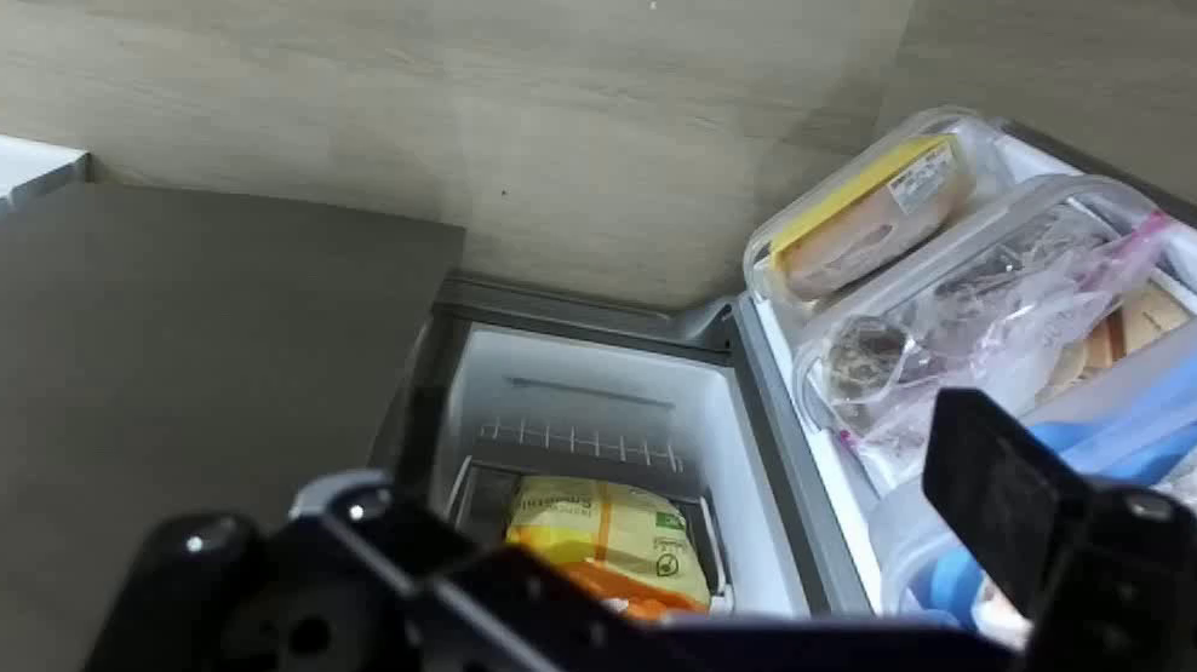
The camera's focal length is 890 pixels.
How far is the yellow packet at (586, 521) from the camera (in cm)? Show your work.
True span ≈ 22.4 cm
Opposite edges: (520, 483), (710, 592)
Apparent span = √((710 − 520)² + (592 − 483)²) = 219 px
Distance = focal length × true span ÷ apparent span = 890 × 22.4 ÷ 219 = 91.0 cm
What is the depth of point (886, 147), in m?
0.910
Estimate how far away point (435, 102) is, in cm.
102.5
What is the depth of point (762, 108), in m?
1.000
